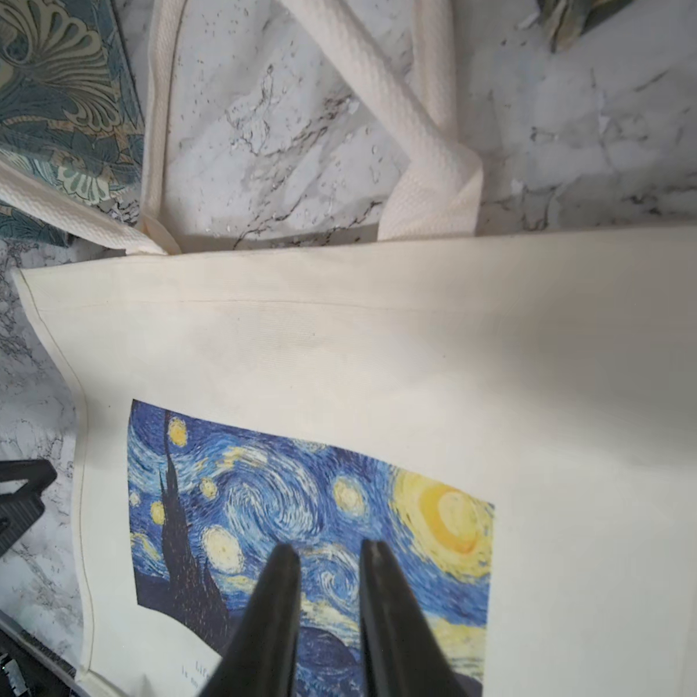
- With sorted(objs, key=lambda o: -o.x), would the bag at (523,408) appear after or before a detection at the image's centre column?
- before
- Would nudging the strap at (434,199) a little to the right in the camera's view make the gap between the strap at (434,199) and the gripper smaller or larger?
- larger
